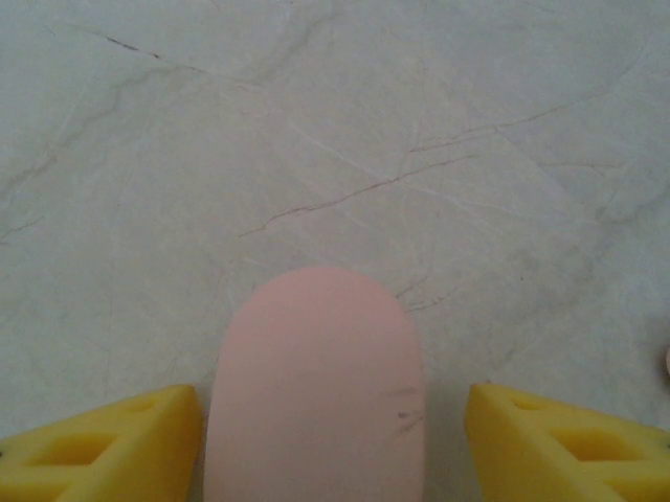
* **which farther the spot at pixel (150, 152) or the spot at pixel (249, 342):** spot at pixel (150, 152)
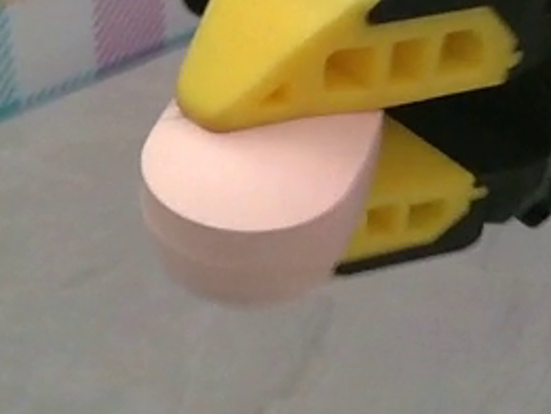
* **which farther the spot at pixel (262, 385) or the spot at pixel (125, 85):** spot at pixel (125, 85)
